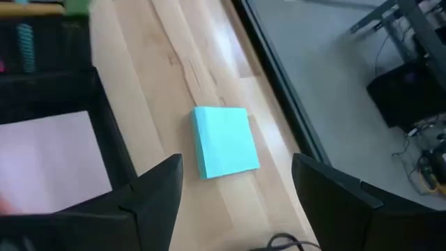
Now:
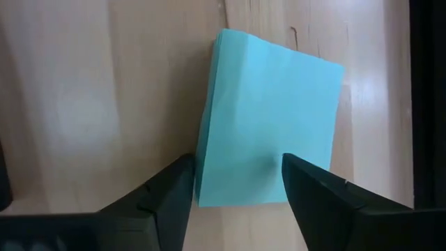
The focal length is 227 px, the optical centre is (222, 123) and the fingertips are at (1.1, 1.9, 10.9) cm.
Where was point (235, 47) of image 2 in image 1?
[201, 113]
